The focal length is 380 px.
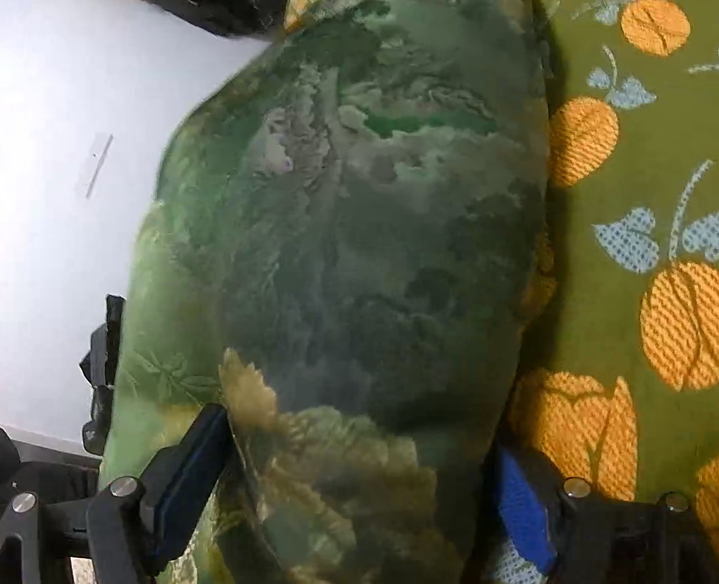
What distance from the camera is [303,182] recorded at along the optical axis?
10.2 cm

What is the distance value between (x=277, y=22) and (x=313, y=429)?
7.746 feet

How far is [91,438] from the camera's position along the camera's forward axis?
0.265 m

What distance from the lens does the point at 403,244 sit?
0.291 ft

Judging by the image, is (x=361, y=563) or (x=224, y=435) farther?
(x=224, y=435)

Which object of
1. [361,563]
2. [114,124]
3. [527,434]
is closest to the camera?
[361,563]

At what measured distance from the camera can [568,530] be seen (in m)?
0.061

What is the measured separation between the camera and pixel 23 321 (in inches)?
45.26

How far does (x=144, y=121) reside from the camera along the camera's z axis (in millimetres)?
1525

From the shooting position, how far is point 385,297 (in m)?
0.087

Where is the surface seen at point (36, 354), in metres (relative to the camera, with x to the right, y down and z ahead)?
(-1.363, 0.251, 1.171)

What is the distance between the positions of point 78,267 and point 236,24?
5.017 ft

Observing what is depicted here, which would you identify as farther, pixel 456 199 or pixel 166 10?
pixel 166 10

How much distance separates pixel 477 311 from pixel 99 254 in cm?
174.8

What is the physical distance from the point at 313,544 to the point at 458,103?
120 millimetres

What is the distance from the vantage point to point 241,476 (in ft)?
0.317

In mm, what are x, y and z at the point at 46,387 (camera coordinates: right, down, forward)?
(-1321, 395, 1176)
